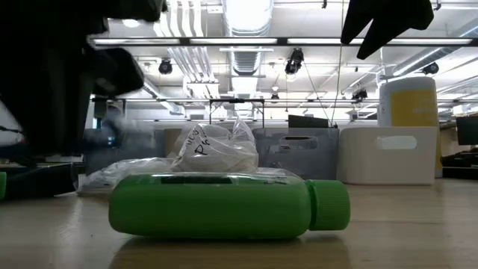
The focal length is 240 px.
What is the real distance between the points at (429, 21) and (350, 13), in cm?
13.7
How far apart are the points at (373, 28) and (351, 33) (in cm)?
7.2
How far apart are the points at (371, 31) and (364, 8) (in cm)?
7.3
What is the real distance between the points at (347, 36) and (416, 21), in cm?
10.3
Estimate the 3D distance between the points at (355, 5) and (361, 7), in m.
0.008
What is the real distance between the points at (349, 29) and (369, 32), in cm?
6.8
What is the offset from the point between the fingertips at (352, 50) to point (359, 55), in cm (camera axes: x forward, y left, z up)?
1.9, -1.8, 0.0
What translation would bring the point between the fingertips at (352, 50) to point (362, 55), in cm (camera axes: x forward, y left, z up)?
1.7, -2.1, -0.1
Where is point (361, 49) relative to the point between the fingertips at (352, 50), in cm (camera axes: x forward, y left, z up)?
1.8, -2.1, 0.7
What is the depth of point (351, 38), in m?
0.285
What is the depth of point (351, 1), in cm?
27.8
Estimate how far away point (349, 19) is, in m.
0.283
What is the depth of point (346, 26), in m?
0.286
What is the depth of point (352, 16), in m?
0.279
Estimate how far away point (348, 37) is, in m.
0.286
